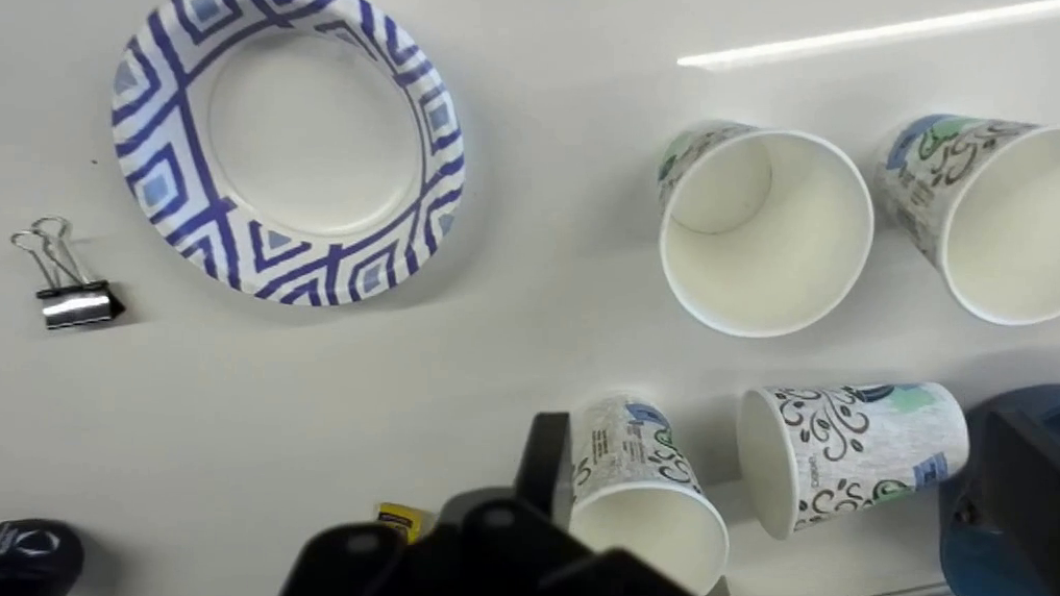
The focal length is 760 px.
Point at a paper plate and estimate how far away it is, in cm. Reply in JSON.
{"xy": [286, 129], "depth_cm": 37.9}
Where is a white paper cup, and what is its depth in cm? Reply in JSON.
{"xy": [638, 475], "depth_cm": 37.9}
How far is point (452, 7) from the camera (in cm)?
36.5
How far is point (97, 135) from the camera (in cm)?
37.2
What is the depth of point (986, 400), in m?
0.498
